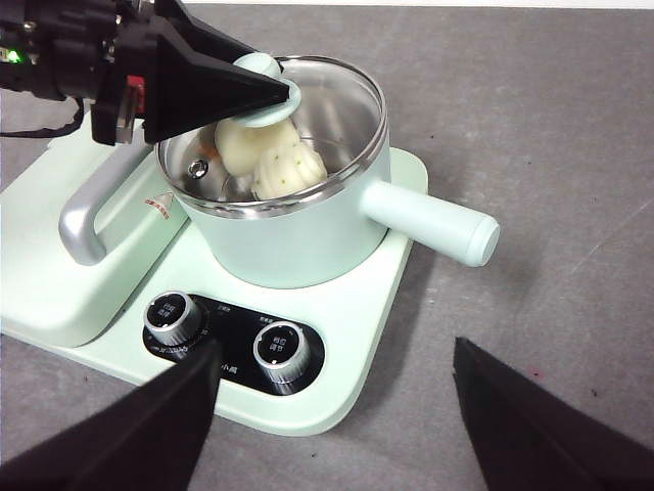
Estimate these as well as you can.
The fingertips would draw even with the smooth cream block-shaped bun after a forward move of 9.7 in.
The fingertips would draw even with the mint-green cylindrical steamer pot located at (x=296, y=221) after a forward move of 6.5 in.
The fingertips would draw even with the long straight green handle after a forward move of 6.3 in.
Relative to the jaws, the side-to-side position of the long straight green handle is 2.2 in right.
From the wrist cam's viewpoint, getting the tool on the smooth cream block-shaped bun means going up.
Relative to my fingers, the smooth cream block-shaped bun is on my left.
